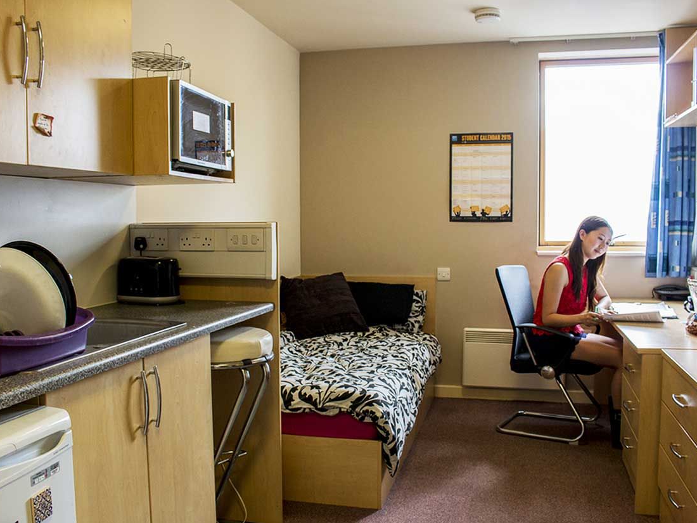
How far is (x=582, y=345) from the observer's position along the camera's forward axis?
3.57 meters

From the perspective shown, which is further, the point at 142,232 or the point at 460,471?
the point at 460,471

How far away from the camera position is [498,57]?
14.3 feet

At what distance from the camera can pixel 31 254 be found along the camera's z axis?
1634 millimetres

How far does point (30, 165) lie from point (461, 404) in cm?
335

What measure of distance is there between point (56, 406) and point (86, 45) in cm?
107

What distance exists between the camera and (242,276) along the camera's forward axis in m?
2.50

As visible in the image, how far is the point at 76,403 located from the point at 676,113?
12.4 feet

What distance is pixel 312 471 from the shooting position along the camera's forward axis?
279 centimetres

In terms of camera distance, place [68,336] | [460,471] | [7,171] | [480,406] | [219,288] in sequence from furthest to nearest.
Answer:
[480,406] → [460,471] → [219,288] → [7,171] → [68,336]

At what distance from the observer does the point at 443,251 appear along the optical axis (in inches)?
178

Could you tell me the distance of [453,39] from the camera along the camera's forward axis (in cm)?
432

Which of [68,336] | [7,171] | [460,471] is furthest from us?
[460,471]

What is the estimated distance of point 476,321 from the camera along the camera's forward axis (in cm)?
451

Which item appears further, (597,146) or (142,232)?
(597,146)

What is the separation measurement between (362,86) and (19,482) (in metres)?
3.80

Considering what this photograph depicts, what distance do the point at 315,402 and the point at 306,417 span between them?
9cm

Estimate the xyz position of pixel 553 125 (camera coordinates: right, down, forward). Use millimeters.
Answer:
(1409, -936, 4484)

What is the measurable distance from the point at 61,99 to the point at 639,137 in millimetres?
3780

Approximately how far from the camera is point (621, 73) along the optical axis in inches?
173

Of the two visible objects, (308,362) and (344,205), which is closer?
(308,362)

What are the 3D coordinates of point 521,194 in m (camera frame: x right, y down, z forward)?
(1.17, -0.45, 4.41)

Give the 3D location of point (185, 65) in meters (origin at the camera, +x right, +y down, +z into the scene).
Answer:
(-0.63, -0.75, 2.51)
